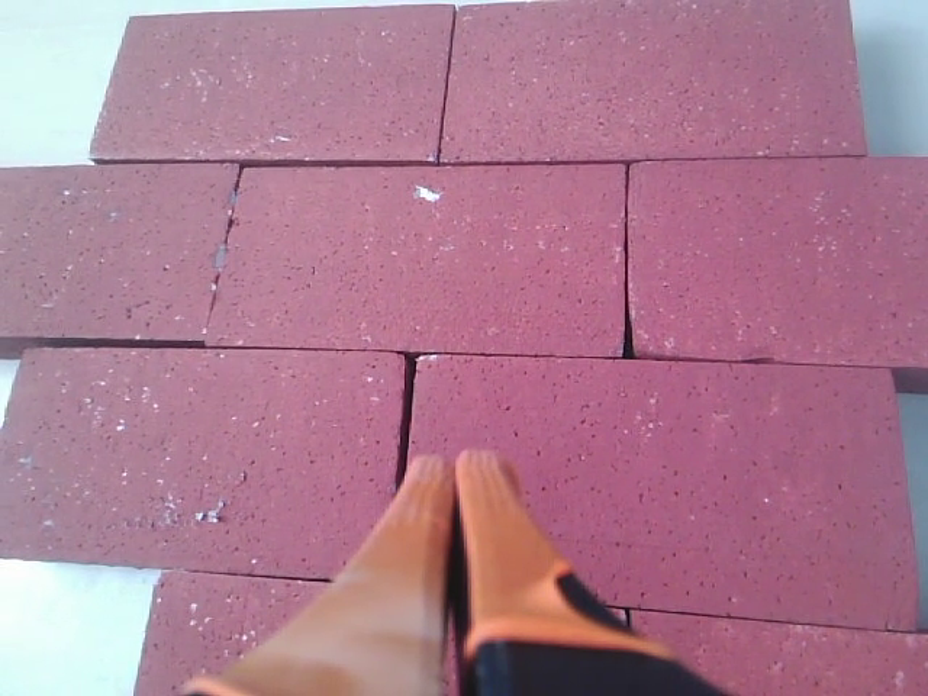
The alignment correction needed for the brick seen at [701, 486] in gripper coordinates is 11.9 cm right and 12.6 cm down.
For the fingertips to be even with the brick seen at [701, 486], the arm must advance 19.5 cm.
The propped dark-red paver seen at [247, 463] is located 29.7 cm from the end effector's fingertips.
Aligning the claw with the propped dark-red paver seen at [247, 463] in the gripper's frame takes 11.3 cm left and 13.8 cm down.
